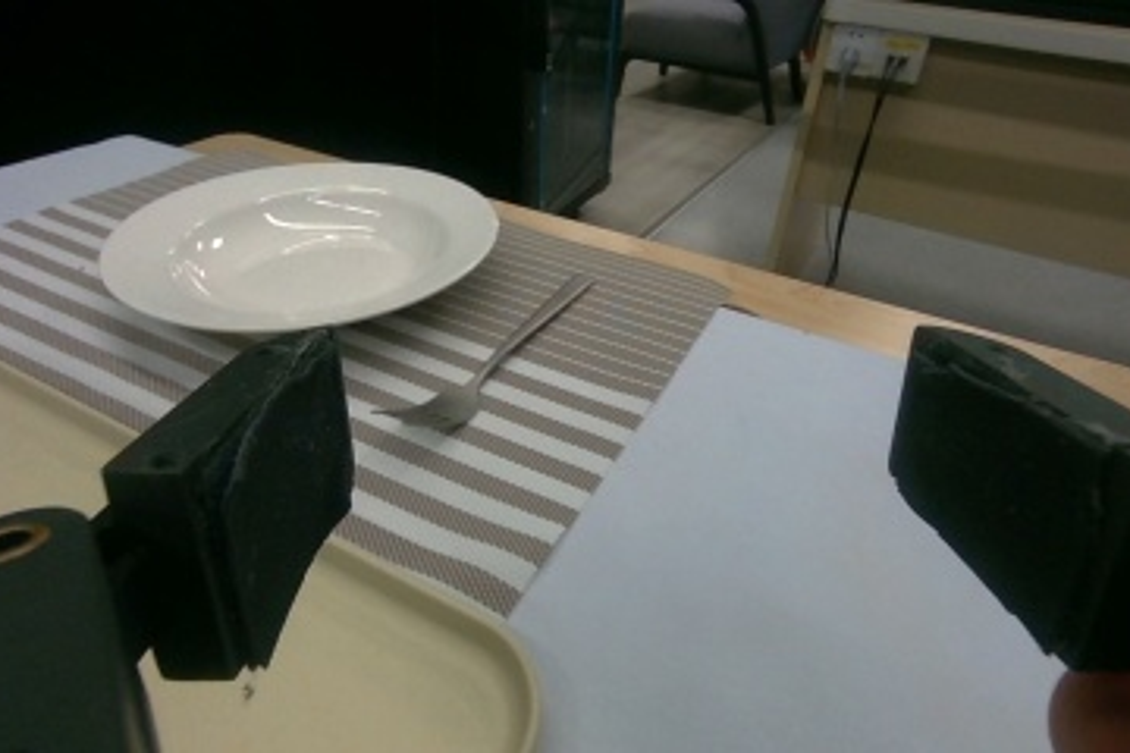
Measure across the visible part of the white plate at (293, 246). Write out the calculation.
Actual size ~ 20.7 cm
Opposite edges: (101, 272), (496, 220)
Apparent size = sqrt((496 - 101)**2 + (272 - 220)**2) = 398 px
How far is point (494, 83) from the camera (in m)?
1.459
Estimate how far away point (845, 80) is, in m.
1.305
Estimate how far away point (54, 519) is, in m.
0.064
